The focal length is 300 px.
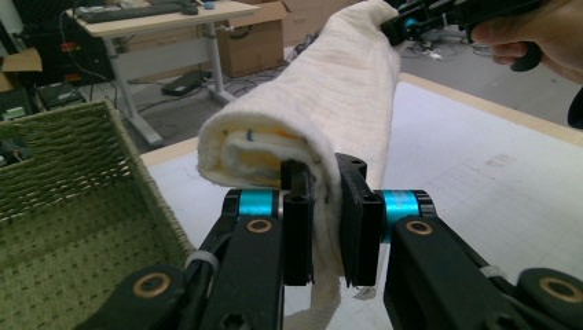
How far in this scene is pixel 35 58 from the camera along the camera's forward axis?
2.051 metres

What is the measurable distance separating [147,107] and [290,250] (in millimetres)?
2232

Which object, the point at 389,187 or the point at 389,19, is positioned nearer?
the point at 389,19

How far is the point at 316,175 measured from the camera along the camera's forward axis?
3.82 inches

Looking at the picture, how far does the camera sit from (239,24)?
7.170ft

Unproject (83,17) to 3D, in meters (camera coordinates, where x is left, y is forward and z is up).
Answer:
(0.915, 1.303, 0.648)

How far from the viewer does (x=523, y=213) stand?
361 millimetres

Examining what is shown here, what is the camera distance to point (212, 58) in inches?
75.11

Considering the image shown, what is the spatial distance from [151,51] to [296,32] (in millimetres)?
1565

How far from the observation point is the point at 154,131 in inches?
70.27

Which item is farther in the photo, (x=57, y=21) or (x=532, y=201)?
(x=57, y=21)

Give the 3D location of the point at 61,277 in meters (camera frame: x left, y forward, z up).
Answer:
(0.224, 0.288, -0.110)

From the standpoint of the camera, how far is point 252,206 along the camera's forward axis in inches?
3.24

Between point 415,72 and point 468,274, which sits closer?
point 468,274

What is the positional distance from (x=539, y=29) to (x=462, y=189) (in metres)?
0.213

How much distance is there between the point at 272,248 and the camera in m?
0.062

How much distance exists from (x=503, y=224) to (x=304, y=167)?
1.173ft
